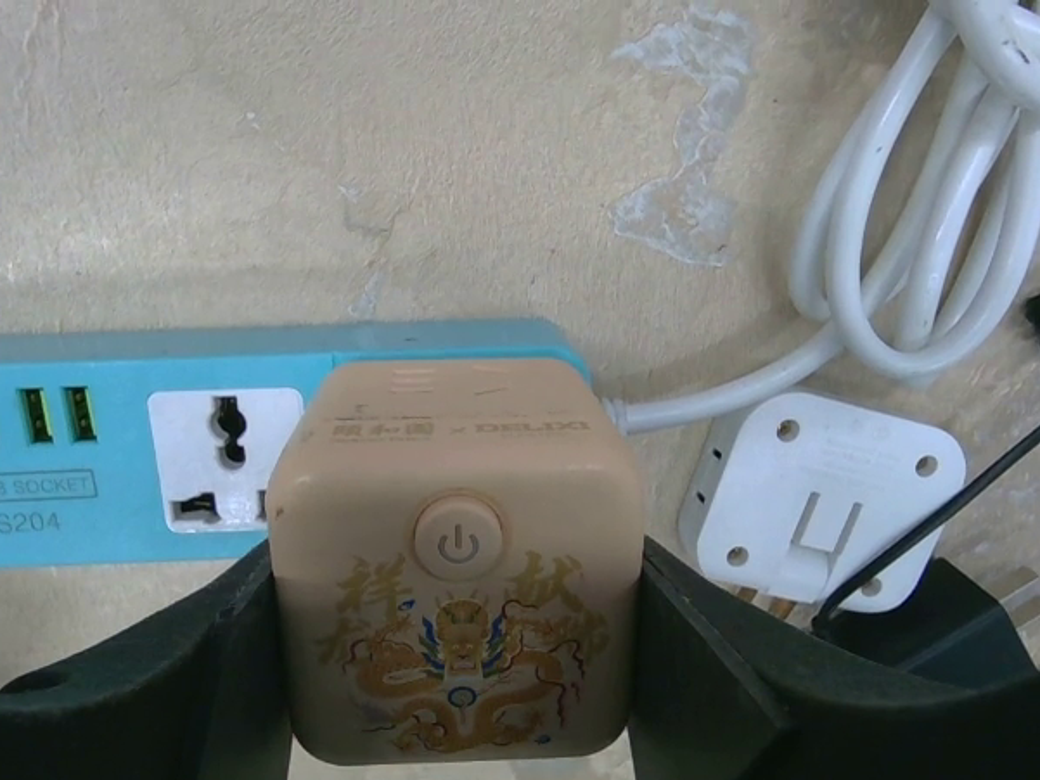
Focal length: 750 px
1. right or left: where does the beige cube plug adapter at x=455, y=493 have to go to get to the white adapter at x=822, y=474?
right
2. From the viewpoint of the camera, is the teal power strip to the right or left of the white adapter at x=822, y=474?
left
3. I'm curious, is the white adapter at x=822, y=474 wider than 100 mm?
no
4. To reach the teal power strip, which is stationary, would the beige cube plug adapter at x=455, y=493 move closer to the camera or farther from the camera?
farther
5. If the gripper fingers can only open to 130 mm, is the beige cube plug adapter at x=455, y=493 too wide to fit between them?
no
